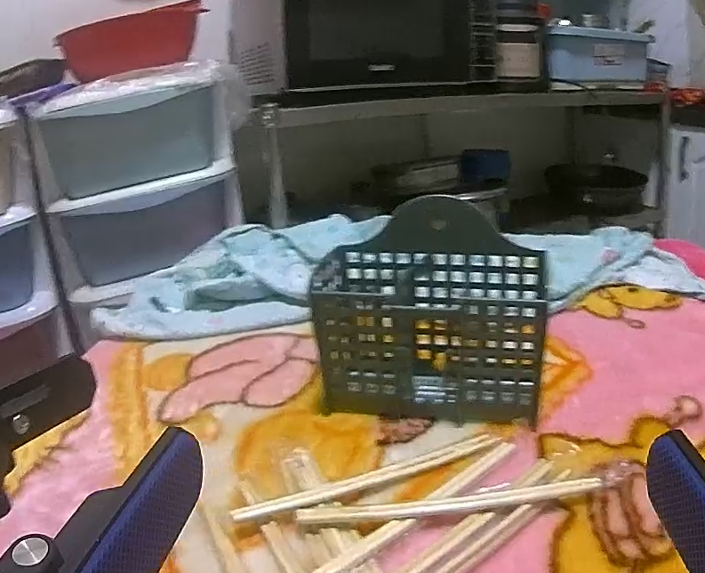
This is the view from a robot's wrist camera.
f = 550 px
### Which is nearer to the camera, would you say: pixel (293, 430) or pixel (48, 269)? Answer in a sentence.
In this photo, of pixel (293, 430) and pixel (48, 269), the one closer to the camera is pixel (293, 430).

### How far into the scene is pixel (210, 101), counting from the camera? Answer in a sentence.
From the viewpoint of this photo, pixel (210, 101) is 88.7 cm away.

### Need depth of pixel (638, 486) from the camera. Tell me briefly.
The camera sees pixel (638, 486) at a depth of 31.4 cm.

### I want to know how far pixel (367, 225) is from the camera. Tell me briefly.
The camera's distance to pixel (367, 225) comes out to 76.4 cm.

